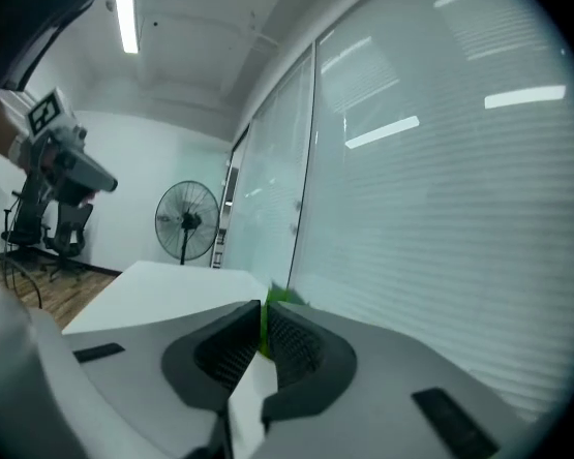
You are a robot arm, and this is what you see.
What is the depth value of the spot at pixel <169, 300>? Tell me briefly.
=> Somewhere near 40.3 centimeters.
What is the depth value of the plant at <280, 297>? Tell me briefly.
=> Somewhere near 24.1 centimeters.
What is the depth value of the spot at pixel <143, 215>? Tell me briefly.
=> Somewhere near 171.7 centimeters.
What is the depth value of the spot at pixel <303, 122>? Tell me briefly.
=> Somewhere near 68.2 centimeters.
